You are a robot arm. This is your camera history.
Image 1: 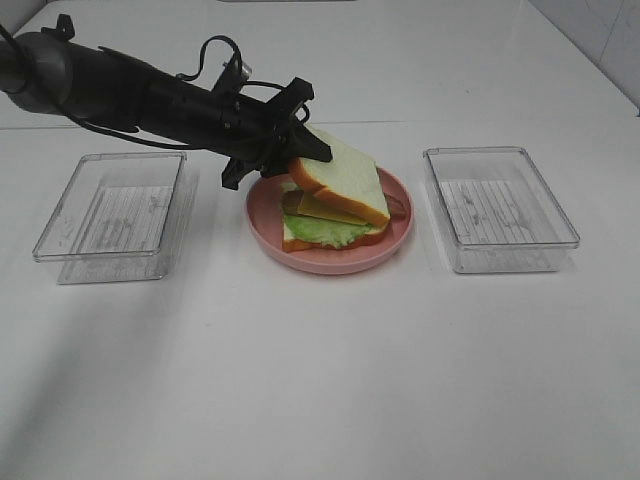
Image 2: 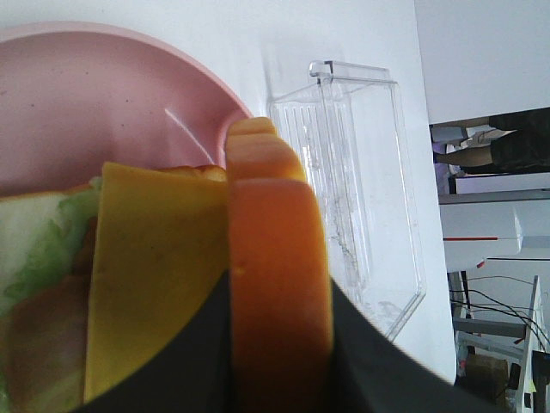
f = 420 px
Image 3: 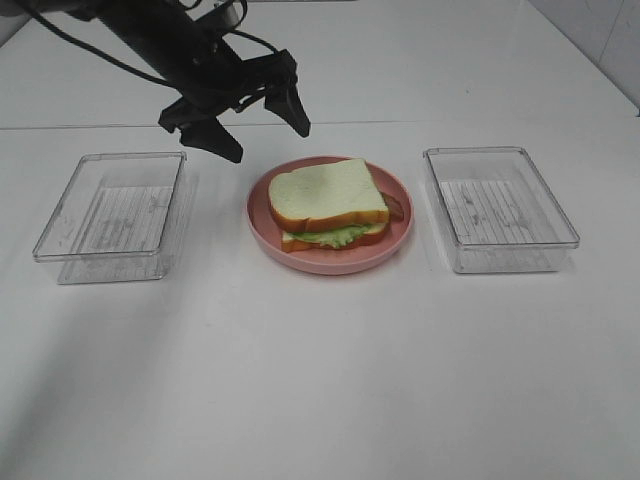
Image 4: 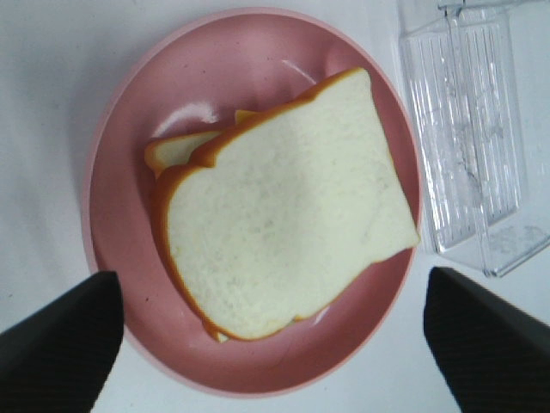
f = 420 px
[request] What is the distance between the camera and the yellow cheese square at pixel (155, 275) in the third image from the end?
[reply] Somewhere near 14.5 cm.
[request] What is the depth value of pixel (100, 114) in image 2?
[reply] 17.6 cm.
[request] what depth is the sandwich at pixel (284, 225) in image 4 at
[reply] That's 20.1 cm.
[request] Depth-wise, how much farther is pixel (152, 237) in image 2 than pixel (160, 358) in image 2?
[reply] 7.1 cm, approximately.
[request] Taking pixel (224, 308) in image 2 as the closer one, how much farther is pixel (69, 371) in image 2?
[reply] Around 3.5 cm deeper.
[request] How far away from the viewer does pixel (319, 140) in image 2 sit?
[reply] Estimated at 33.5 cm.
